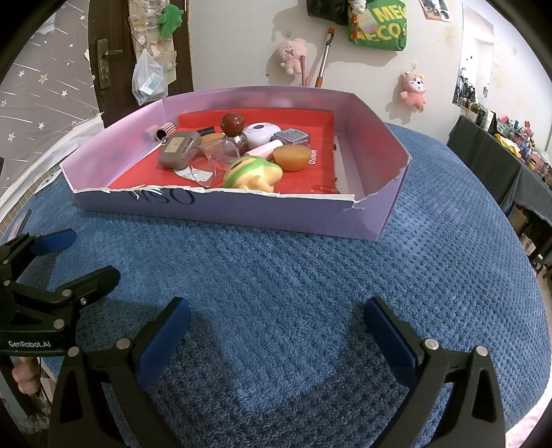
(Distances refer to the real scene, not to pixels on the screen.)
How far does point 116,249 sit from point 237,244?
0.11 m

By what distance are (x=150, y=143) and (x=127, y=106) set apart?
785mm

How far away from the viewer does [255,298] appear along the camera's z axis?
11.7 centimetres

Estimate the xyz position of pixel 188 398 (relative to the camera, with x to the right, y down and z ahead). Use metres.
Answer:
(-0.044, 0.080, 0.077)

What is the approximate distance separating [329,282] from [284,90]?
27.1cm

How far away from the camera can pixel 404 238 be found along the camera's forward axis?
5.71 inches

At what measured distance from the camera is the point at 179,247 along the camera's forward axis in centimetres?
14.1

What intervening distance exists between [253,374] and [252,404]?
0.64 inches

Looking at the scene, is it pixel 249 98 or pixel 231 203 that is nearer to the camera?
pixel 231 203

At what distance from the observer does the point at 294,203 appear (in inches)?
4.75

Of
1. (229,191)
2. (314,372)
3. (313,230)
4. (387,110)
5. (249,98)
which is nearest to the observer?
(314,372)

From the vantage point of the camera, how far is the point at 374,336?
0.09 meters

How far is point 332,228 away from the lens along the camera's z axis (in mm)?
138

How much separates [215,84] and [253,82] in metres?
0.28

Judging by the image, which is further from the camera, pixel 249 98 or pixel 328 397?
pixel 249 98

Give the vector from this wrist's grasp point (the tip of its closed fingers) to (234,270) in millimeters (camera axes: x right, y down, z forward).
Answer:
(-27, -17, 0)

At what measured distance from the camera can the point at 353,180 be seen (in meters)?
0.19

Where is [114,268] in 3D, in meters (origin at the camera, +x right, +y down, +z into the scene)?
(-0.114, 0.021, 0.116)

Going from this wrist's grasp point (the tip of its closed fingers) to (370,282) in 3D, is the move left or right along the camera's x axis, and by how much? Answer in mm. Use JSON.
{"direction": "right", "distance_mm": 58}

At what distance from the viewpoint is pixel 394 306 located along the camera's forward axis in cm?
10.9

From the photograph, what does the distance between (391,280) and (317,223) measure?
0.06m

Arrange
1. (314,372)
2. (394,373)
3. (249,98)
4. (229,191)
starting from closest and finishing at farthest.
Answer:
1. (394,373)
2. (314,372)
3. (229,191)
4. (249,98)

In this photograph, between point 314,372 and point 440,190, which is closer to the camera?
point 314,372

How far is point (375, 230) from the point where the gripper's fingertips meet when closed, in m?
0.08

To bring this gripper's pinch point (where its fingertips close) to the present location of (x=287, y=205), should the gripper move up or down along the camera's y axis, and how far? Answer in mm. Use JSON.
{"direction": "up", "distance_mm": 56}

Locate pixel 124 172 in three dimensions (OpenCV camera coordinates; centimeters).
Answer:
(-20.4, -8.9, 21.9)

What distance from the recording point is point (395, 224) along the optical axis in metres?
0.16
